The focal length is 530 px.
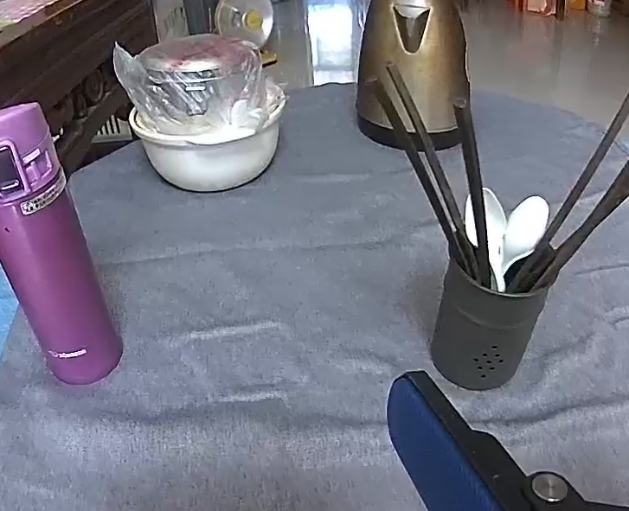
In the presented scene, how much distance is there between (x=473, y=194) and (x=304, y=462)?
19.8cm

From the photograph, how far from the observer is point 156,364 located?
396 millimetres

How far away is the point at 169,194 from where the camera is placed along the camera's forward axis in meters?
0.58

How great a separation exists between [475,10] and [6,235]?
156.20 inches

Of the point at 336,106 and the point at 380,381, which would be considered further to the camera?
the point at 336,106

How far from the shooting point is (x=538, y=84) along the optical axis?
2.40 metres

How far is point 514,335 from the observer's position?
1.120ft

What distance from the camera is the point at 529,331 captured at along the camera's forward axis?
0.35m

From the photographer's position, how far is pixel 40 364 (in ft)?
1.27

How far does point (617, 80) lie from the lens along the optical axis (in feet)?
8.26

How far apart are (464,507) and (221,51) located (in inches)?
20.61

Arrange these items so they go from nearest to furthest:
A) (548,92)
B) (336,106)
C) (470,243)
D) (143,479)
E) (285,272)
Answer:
(143,479) < (470,243) < (285,272) < (336,106) < (548,92)

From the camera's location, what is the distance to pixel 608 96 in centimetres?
233.0

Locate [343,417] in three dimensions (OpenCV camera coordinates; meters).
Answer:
(0.024, 0.112, 0.362)

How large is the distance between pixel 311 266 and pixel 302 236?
4.7 centimetres

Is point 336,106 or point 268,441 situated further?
point 336,106

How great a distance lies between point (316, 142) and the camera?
2.215 ft

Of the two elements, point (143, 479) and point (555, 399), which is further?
point (555, 399)

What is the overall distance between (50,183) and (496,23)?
3635 mm

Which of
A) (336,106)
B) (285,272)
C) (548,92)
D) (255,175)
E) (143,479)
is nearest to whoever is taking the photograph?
(143,479)

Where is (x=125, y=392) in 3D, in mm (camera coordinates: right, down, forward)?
(-139, 106, 375)

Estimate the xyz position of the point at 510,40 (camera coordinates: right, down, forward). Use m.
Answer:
(1.294, -1.283, 2.984)

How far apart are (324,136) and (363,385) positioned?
15.52 inches
